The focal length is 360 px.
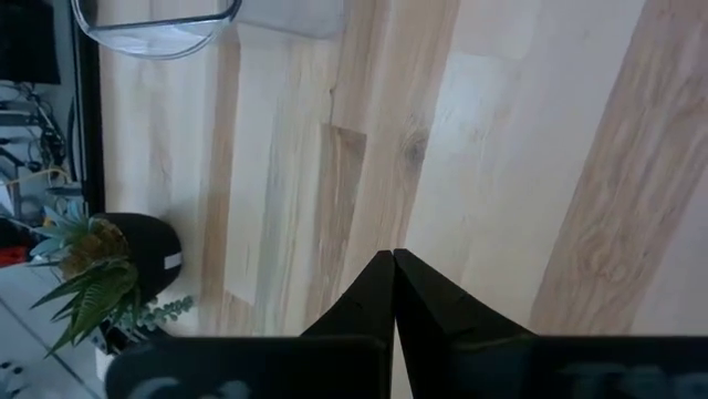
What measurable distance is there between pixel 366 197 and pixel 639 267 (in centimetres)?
16.4

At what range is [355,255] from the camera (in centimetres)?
27.4

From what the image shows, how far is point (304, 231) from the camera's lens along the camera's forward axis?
0.970 feet

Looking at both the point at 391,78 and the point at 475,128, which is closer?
the point at 475,128

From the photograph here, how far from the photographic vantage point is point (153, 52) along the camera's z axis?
0.202m

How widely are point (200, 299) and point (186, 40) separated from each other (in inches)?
11.54

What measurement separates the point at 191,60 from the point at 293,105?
12.7 cm

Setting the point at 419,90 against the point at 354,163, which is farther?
the point at 354,163

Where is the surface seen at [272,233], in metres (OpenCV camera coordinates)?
(-0.074, 0.027, 0.315)

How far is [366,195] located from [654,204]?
0.164m

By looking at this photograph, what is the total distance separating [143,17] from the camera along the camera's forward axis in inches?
13.91

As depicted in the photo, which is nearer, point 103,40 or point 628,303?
point 628,303

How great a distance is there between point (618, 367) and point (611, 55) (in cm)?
19.3

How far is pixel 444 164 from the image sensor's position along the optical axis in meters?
0.227

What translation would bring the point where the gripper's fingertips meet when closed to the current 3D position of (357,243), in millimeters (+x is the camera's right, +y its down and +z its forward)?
(-10, 11, 162)

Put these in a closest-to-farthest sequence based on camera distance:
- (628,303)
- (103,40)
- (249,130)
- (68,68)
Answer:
(628,303)
(103,40)
(249,130)
(68,68)

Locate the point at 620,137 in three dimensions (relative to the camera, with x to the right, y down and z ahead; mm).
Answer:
(132, -33, 179)

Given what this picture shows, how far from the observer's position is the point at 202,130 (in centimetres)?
33.8

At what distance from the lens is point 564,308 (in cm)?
20.6

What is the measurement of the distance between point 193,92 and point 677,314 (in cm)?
38.8

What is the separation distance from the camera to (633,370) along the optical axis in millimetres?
35

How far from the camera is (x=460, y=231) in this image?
0.229m

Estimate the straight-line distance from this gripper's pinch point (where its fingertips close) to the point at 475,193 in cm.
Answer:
13.0

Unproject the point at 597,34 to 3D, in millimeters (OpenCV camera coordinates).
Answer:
(119, -83, 176)

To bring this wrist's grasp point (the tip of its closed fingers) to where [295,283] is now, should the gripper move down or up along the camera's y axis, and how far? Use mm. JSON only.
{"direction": "down", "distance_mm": 51}

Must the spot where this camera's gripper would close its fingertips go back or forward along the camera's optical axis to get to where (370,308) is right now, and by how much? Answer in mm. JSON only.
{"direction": "back", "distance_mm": 42}

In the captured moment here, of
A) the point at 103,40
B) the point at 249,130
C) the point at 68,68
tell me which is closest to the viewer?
the point at 103,40
